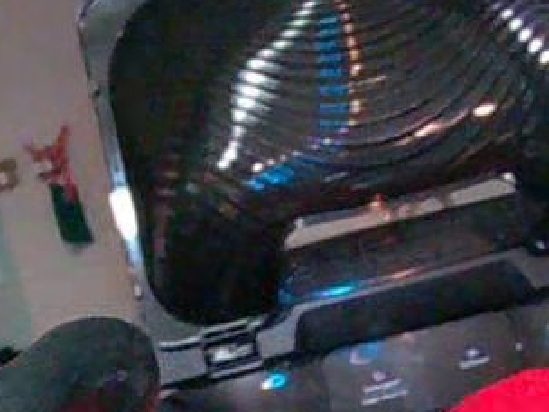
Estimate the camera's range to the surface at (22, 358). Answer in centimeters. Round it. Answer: 8 cm
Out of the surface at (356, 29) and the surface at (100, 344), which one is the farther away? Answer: the surface at (356, 29)
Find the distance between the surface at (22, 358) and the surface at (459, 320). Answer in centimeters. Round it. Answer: 63 cm
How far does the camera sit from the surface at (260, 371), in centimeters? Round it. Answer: 67 cm
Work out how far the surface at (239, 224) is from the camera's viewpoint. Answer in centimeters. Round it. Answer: 67 cm
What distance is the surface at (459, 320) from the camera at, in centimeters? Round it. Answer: 67 cm
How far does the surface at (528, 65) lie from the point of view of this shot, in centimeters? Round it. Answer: 67 cm
